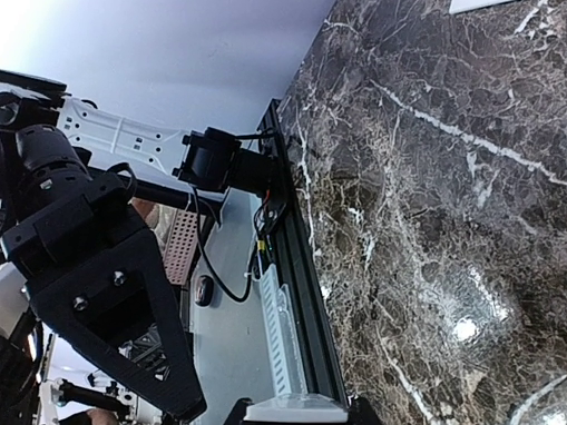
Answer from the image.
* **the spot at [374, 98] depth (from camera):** 382 mm
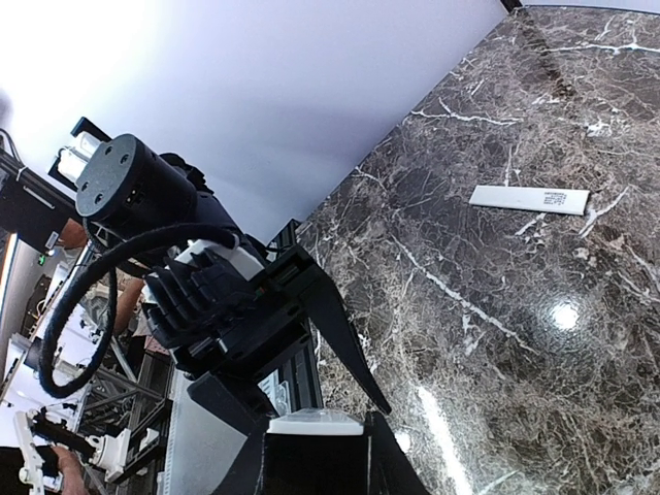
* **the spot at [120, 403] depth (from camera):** 2860 mm
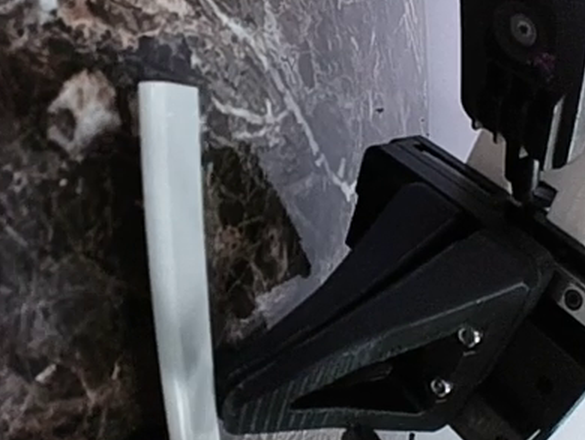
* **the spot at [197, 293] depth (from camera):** 96 mm
